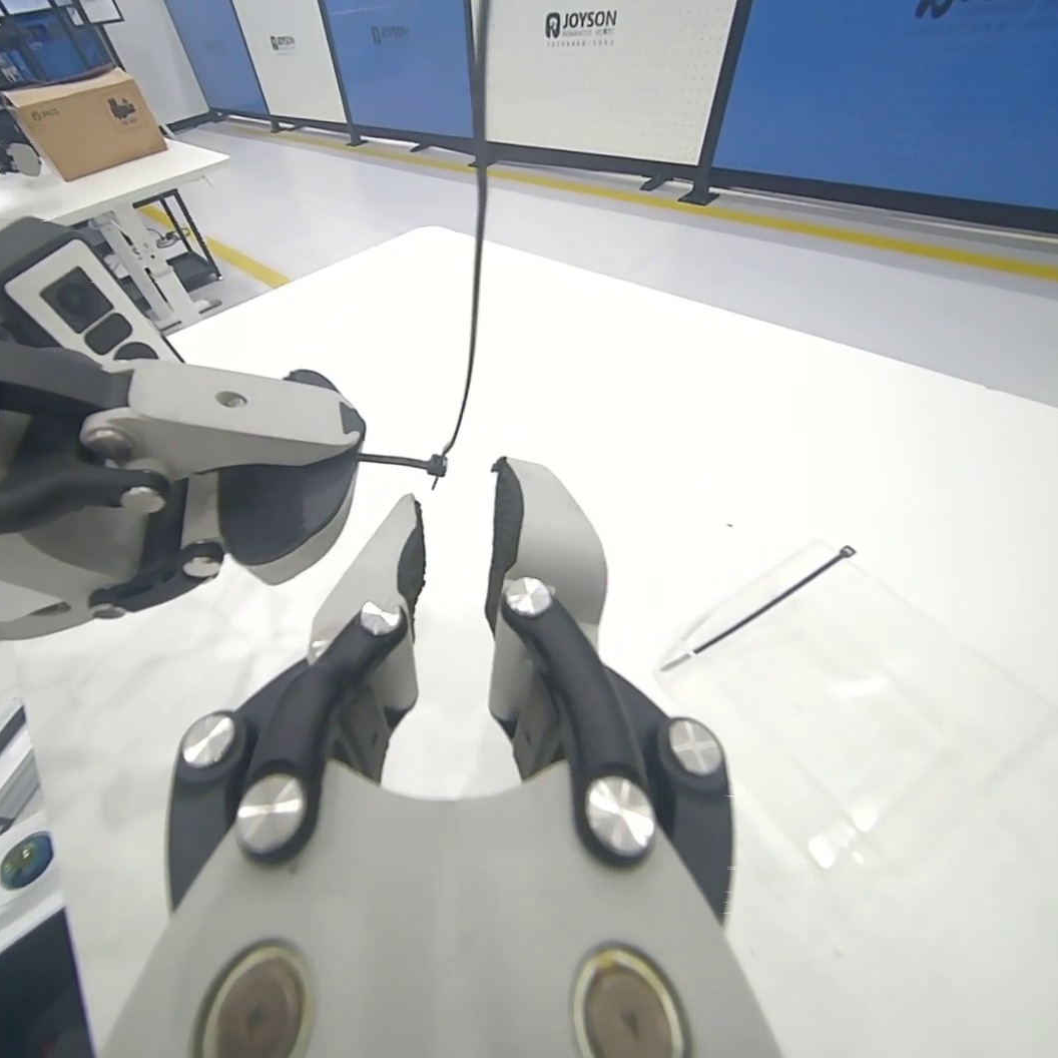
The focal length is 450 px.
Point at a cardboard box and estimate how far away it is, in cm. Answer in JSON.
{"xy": [87, 126], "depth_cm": 117.4}
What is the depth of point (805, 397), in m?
0.33
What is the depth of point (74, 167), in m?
1.20
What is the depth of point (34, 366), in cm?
9.0
